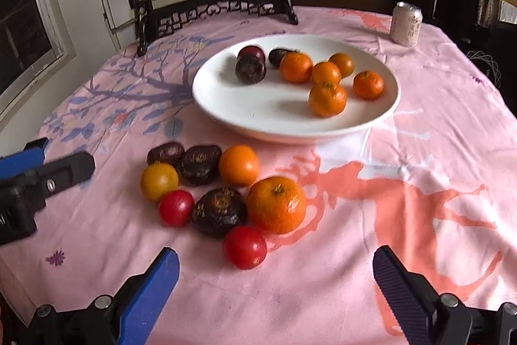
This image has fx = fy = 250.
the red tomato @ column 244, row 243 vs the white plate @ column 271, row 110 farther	the white plate
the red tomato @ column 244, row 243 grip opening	0.031 metres
